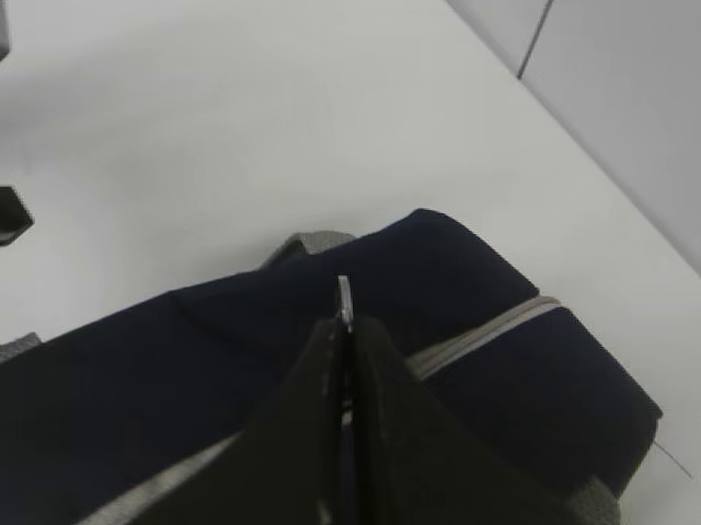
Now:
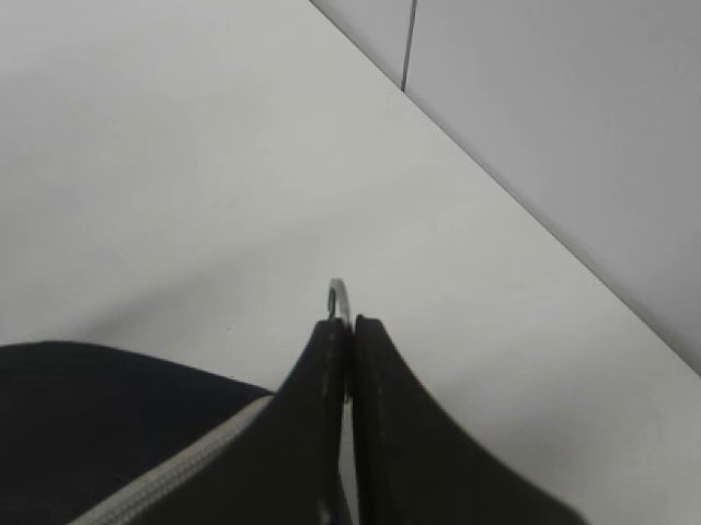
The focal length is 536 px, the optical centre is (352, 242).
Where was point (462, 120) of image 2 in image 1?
[581, 114]
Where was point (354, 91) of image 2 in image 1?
[475, 75]
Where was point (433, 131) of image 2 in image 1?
[548, 121]
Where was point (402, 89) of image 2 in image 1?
[519, 78]
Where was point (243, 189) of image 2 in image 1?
[372, 153]
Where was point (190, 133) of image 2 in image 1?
[325, 97]
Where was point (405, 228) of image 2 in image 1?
[520, 205]
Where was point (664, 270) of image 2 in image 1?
out of view
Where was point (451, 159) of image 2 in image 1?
[565, 148]
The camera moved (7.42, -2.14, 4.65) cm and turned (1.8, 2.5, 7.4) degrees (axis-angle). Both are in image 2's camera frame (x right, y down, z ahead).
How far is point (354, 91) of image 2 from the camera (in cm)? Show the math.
Match in image 1: (475, 75)
Lens distortion: small
With the camera's turn undone = (475, 75) rotated by (-1.8, -2.5, -7.4) degrees = (429, 82)
Parallax in x = 429 − 354 = 75 px
Pixels from centre = 429 − 352 = 77 px
Depth = (focal length × move right − pixels from centre × move ahead) ÷ parallax = (536 × 7.42 − 77 × 4.65) ÷ 75 = (3977.12 − 358.05) ÷ 75 = 3619.07 ÷ 75 = 48.3 cm
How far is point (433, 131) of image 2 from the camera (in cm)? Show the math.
Match in image 1: (548, 121)
Lens distortion: small
With the camera's turn undone = (548, 121) rotated by (-1.8, -2.5, -7.4) degrees = (505, 118)
Parallax in x = 505 − 433 = 72 px
Pixels from centre = 505 − 352 = 153 px
Depth = (focal length × move right − pixels from centre × move ahead) ÷ parallax = (536 × 7.42 − 153 × 4.65) ÷ 72 = (3977.12 − 711.45) ÷ 72 = 3265.67 ÷ 72 = 45.4 cm
